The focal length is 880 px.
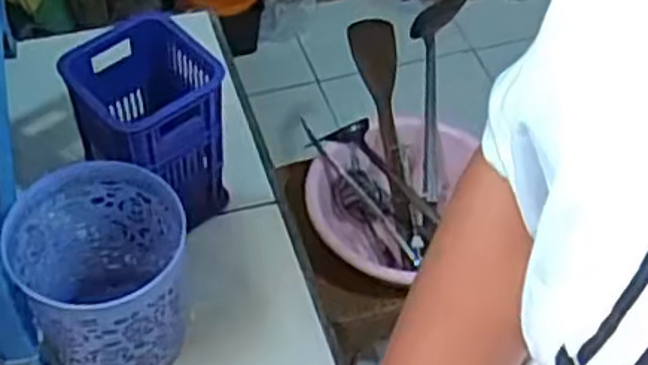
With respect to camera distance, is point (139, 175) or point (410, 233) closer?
point (139, 175)

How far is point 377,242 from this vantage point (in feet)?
3.972

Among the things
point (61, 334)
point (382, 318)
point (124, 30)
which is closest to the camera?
point (61, 334)

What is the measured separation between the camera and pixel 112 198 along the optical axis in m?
0.672

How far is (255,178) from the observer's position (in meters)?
0.986

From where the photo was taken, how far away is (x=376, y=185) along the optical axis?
1259 millimetres

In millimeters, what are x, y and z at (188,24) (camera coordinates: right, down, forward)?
(-148, -172, 970)

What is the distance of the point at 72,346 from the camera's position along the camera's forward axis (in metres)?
0.623

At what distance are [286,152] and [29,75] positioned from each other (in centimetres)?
121.3

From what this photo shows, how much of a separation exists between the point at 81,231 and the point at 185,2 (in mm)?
1365

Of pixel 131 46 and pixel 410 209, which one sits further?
pixel 410 209

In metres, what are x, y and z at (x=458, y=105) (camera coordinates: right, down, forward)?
(0.331, -0.191, 2.186)

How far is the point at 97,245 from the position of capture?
27.72 inches

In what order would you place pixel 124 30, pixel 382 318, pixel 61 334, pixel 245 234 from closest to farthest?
pixel 61 334 < pixel 124 30 < pixel 245 234 < pixel 382 318

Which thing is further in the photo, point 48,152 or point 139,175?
point 48,152

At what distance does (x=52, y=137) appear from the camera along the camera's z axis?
85.7cm

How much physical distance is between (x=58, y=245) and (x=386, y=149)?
617mm

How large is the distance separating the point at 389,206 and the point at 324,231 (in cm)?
10.5

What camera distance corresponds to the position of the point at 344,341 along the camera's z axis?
3.900 feet

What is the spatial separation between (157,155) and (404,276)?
519 mm

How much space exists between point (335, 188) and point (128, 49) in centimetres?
55.7

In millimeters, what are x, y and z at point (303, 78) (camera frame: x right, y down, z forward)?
(-50, -252, 2141)

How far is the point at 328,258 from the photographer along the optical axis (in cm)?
117.6
